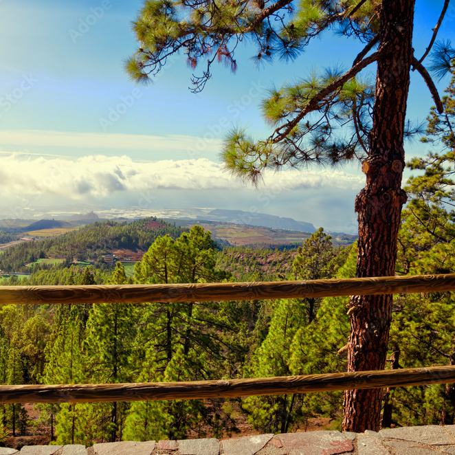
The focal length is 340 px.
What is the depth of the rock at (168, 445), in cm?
223.2
